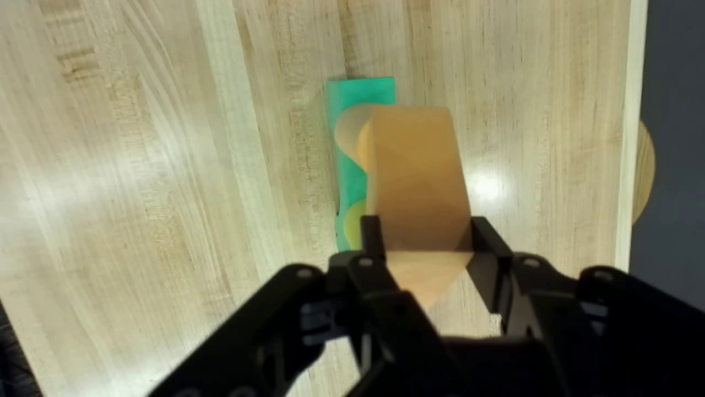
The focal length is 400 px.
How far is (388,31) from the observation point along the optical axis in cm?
33.2

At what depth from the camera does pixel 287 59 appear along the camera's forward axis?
1.064 feet

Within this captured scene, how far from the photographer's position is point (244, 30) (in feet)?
1.025

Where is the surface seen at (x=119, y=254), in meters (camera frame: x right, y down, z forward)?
(-0.198, 0.047, 0.342)

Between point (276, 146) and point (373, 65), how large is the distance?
0.347ft

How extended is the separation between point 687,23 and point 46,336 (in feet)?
2.963

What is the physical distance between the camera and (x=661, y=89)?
28.04 inches

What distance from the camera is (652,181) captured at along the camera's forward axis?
807mm

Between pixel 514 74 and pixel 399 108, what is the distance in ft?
0.727

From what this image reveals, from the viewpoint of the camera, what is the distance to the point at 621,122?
15.73 inches

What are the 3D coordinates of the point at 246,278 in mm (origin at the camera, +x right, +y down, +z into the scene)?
(-98, 73, 370)

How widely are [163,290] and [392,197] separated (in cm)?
28.0

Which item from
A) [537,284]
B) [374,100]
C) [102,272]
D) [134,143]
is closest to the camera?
[537,284]

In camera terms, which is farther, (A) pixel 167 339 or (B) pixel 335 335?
(A) pixel 167 339

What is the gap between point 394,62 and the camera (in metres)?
0.340

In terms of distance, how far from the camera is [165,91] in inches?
12.36

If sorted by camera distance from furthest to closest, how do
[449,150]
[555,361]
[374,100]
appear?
[374,100], [449,150], [555,361]

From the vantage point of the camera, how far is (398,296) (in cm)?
10.1

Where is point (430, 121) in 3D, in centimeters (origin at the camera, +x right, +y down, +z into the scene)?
(3.6, -3.6, 18.6)

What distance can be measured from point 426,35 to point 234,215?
0.735 ft

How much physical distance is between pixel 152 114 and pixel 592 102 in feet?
1.292

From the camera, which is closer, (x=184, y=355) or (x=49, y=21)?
(x=49, y=21)

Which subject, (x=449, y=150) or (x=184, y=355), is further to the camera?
(x=184, y=355)
